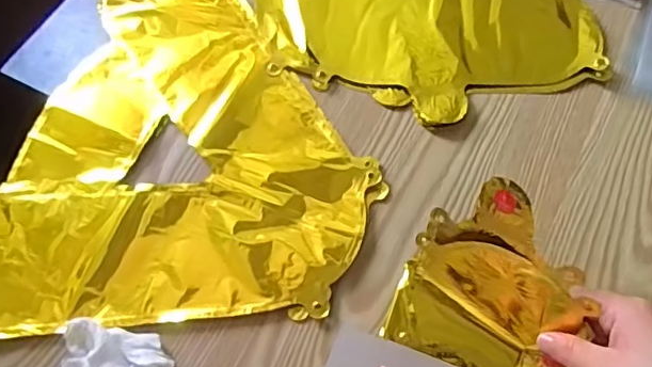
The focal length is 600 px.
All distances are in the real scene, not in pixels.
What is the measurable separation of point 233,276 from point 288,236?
0.163 feet

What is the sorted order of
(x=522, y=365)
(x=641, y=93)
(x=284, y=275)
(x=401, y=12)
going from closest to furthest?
1. (x=522, y=365)
2. (x=284, y=275)
3. (x=641, y=93)
4. (x=401, y=12)

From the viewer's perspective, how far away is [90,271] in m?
0.467

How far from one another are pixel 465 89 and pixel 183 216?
9.89 inches

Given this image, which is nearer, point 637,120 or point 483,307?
point 483,307

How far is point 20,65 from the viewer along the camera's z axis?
1.890 feet

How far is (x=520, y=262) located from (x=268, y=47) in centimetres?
28.7

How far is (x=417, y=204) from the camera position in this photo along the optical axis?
0.457m

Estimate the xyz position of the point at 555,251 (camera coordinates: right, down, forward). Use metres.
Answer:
(0.170, 0.049, 0.437)

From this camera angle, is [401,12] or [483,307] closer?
[483,307]

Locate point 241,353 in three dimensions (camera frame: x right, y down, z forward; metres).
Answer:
(-0.057, 0.117, 0.425)

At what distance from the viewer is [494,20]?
1.708 feet

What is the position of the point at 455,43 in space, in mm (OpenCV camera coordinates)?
(114, -123, 512)

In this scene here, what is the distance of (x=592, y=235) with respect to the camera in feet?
1.435

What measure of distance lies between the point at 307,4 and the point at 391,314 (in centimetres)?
29.0

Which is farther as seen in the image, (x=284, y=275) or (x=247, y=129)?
(x=247, y=129)

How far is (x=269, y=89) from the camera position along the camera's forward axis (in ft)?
1.674

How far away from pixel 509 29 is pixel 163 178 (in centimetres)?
32.2

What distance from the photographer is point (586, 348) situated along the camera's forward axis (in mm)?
356

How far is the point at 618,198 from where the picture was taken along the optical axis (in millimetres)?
446

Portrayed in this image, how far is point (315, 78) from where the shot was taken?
0.511 meters

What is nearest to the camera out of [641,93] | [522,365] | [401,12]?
[522,365]
